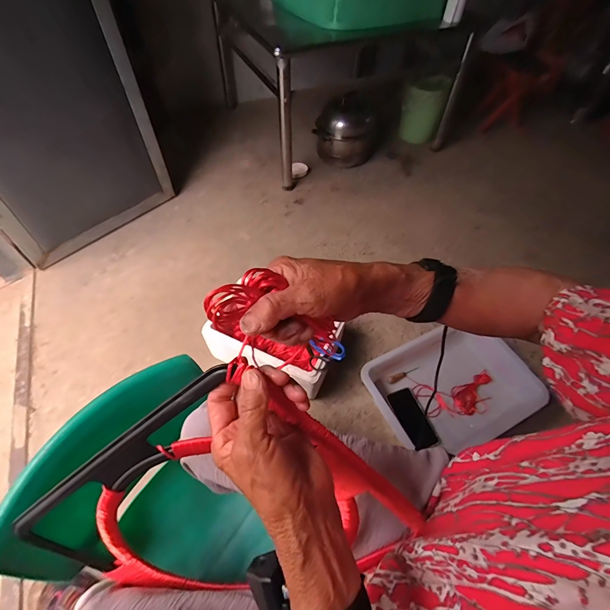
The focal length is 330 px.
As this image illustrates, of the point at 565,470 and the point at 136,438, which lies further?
the point at 136,438

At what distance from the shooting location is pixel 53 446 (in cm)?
37.0

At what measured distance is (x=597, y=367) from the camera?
0.862 ft

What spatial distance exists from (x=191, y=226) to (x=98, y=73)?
547 millimetres

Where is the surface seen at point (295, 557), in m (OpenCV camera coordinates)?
(-0.006, 0.167, 0.217)

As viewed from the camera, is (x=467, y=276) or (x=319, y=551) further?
(x=467, y=276)

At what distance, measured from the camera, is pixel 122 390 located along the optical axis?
421mm

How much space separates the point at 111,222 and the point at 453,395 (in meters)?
1.352

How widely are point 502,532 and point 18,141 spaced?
1379mm

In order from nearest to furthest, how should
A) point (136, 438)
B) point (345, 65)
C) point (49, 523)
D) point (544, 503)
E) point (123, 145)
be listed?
point (544, 503) < point (136, 438) < point (49, 523) < point (123, 145) < point (345, 65)

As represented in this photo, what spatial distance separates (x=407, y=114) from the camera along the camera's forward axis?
152.1 cm

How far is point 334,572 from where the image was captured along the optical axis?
0.223 metres

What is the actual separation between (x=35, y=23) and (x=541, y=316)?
1.357m

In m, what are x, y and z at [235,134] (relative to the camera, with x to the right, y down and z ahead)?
(-0.423, -1.042, 2.008)

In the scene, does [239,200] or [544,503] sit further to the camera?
[239,200]

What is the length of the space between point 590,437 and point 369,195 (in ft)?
4.260

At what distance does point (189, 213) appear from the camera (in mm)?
1382

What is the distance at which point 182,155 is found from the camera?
2.090 metres

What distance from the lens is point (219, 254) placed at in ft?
4.324

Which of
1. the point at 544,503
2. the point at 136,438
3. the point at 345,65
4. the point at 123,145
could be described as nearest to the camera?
the point at 544,503

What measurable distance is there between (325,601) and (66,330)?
115.8 cm

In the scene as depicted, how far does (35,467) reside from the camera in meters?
0.359

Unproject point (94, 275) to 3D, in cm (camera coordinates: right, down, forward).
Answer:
(-75.3, -10.7, 117.8)
